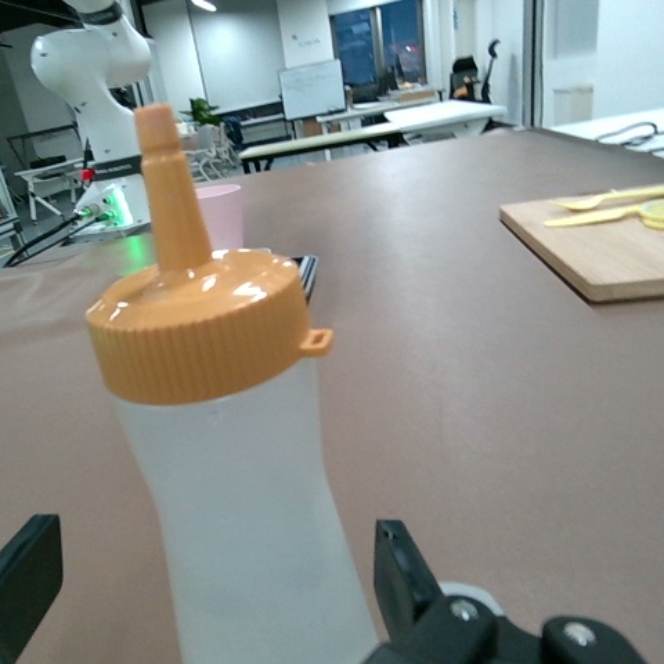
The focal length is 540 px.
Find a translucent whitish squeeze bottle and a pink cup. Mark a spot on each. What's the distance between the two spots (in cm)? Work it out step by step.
Translucent whitish squeeze bottle: pixel (206, 345), depth ≈ 10.9 cm
Pink cup: pixel (219, 199), depth ≈ 55.0 cm
Gap across the image ≈ 14.3 cm
Depth gap = 55.0 - 10.9 = 44.1 cm
Distance = √(gap across the image² + depth gap²) = √(14.3² + 44.1²) = 46.4 cm
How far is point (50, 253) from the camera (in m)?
1.074
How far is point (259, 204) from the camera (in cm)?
116.0
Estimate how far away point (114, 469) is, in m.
0.342
